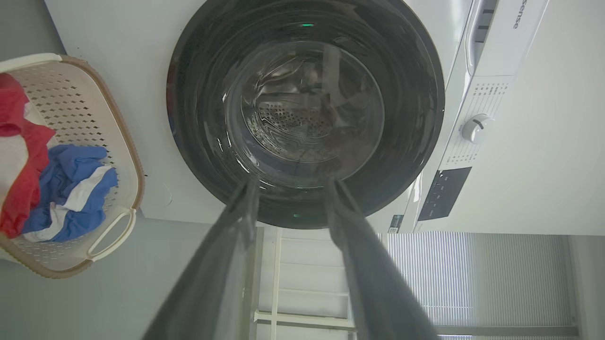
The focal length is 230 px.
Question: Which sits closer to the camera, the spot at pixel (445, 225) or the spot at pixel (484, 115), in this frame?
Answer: The spot at pixel (484, 115)

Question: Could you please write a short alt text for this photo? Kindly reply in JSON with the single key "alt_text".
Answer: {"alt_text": "Gripper fingers in front of a white front-loading washing machine, with a basket of clothes to the left"}

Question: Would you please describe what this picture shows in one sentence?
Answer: The picture, which appears turned on its side, shows a white front-loading washing machine with a dark round door, a beige basket holding red, blue and white fabric items, and two blurry gripper fingers in the foreground.

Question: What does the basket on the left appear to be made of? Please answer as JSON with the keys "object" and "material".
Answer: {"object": "basket", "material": "plastic"}

